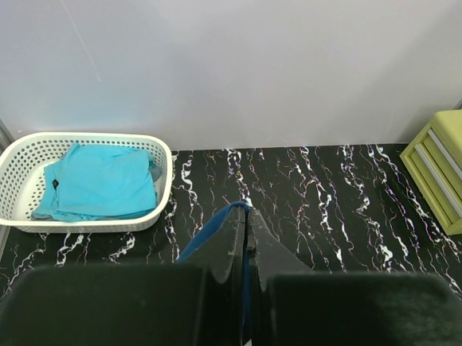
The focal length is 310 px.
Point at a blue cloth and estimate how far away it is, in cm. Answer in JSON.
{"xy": [104, 181], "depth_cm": 67.8}
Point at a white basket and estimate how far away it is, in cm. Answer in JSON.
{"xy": [20, 167], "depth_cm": 68.6}
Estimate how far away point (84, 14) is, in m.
0.52
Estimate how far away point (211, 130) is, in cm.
80.7
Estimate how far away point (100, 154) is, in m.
0.72
